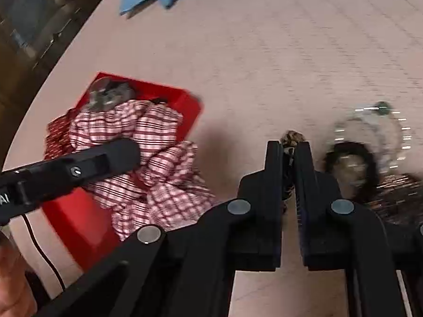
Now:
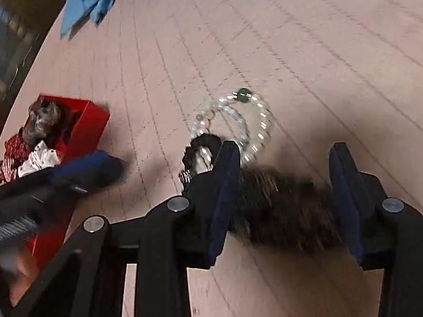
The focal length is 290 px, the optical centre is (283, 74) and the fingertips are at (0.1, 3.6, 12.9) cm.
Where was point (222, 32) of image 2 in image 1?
[345, 43]
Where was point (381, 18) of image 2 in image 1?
out of view
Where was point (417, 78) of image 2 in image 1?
out of view
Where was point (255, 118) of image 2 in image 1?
[395, 130]
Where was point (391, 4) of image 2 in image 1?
out of view
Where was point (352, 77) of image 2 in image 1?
out of view
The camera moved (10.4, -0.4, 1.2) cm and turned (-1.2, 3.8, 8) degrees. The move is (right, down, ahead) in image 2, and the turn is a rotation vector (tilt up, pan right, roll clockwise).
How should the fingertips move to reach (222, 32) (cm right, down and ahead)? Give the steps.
In image 1: (345, 43)
Lens distortion: small
Corrected for the turn = (345, 43) rotated by (1.2, -3.8, -8) degrees = (320, 30)
Disparity in x = 320 - 222 = 98 px
Pixels from centre = 320 - 283 = 37 px
Depth = (focal length * move right - pixels from centre * move ahead) / disparity = (290 * 10.4 - 37 * 1.2) / 98 = (3016 - 44.4) / 98 = 2971.6 / 98 = 30.3 cm
Right of the camera = (x - centre x) * depth / focal length = (222 - 283) * 30.3 / 290 = -6.4 cm
Down from the camera = (y - centre y) * depth / focal length = (32 - 74) * 30.3 / 290 = -4.4 cm
Offset = (right, down, depth) - fingertips = (-6.4, -4.4, 30.3) - (0.1, 3.6, 12.9) = (-6.5, -8.0, 17.4) cm
Would closing now pinch that exact spot? no
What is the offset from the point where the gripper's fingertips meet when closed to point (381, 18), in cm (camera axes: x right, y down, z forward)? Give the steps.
In image 1: out of view, so can't triangulate
Depth by eye: about 22.2 cm
Right of the camera: about 7.9 cm
Down from the camera: about -4.5 cm
Offset = (right, down, depth) - fingertips = (7.9, -4.5, 22.2) - (0.1, 3.6, 12.9) = (7.8, -8.1, 9.3) cm
Would closing now pinch that exact spot? no
